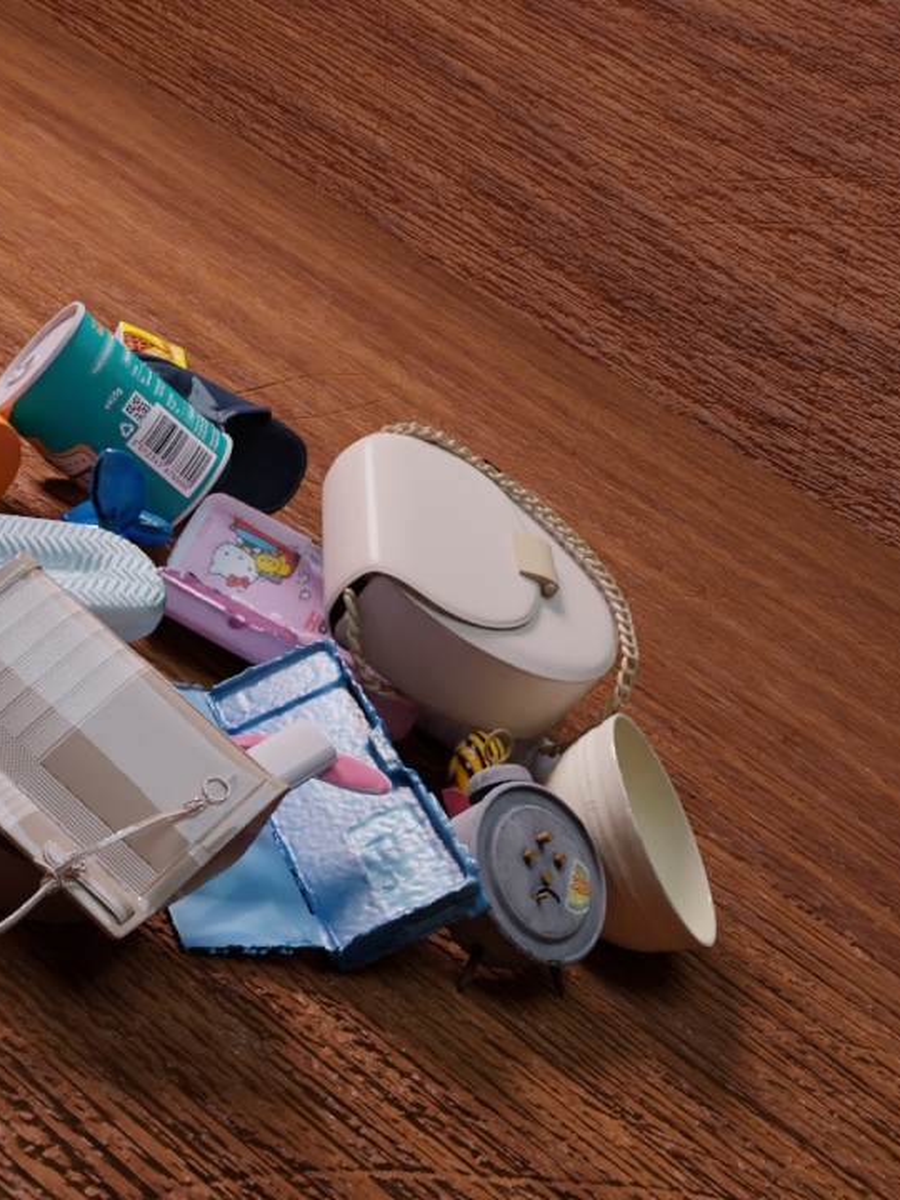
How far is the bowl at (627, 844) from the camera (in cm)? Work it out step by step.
Edges: (595, 726), (680, 951)
Actual size: about 14.9 cm
Size in pixels = sqrt((680 - 595)^2 + (951 - 726)^2) = 241 px
Focal length: about 1530 px
Distance from the camera = focal length * actual size / size in pixels = 1530 * 14.9 / 241 = 94.6 cm
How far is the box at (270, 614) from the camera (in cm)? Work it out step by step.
Edges: (161, 570), (412, 705)
Actual size: about 19.4 cm
Size in pixels = sqrt((412 - 161)^2 + (705 - 570)^2) = 285 px
Distance from the camera = focal length * actual size / size in pixels = 1530 * 19.4 / 285 = 104.1 cm
